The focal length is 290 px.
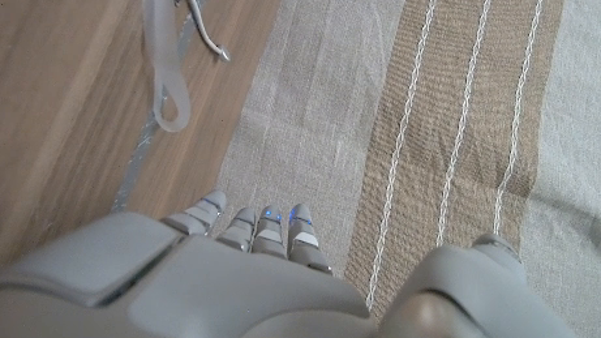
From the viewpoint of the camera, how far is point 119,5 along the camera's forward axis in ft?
0.57

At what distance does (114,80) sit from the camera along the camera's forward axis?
0.612 feet

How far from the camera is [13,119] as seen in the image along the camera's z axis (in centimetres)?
13.3

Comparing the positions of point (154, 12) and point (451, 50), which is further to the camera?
point (451, 50)

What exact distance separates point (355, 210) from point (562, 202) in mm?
402

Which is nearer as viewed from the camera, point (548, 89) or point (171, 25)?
point (171, 25)

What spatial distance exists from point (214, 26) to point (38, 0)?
0.19m

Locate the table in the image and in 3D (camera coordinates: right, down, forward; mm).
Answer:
(13, 84), at (-118, -32, 129)

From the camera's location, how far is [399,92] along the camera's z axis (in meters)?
0.54

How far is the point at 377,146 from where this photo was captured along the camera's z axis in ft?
1.72

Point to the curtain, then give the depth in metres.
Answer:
[468,84], 0.547 metres

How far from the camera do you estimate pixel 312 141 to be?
1.703ft

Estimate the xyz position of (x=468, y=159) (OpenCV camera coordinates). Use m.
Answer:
(0.316, -0.015, 0.525)

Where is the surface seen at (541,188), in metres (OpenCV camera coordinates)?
(0.458, 0.034, 0.520)

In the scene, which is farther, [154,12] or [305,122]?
[305,122]

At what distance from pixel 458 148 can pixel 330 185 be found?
250 mm

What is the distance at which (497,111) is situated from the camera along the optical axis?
0.54 meters

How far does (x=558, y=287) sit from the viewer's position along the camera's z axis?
510 millimetres

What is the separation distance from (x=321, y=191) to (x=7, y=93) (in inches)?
16.38
